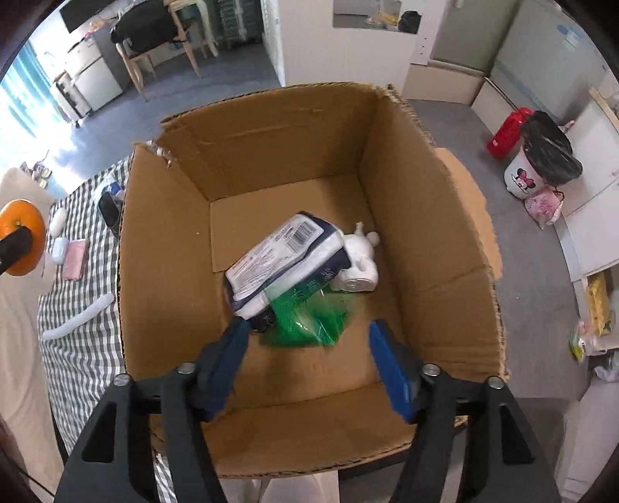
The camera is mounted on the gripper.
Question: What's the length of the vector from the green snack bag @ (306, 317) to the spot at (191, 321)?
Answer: The spot at (191, 321) lies at a distance from the green snack bag @ (306, 317) of about 4 in.

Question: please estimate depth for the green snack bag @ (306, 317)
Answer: From the viewpoint of this photo, the green snack bag @ (306, 317) is 8 in away.

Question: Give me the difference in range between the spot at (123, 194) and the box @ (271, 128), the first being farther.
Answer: Depth-wise, the spot at (123, 194) exceeds the box @ (271, 128) by 2 in.

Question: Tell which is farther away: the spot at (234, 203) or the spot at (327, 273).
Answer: As for the spot at (234, 203) and the spot at (327, 273), the farther away is the spot at (234, 203).

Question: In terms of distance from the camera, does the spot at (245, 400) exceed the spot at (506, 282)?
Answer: no

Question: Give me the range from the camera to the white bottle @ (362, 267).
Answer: From where the picture was taken, the white bottle @ (362, 267) is about 9 in away.

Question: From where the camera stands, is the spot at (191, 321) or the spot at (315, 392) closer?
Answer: Checking the spot at (191, 321) against the spot at (315, 392), the one with less depth is the spot at (191, 321).

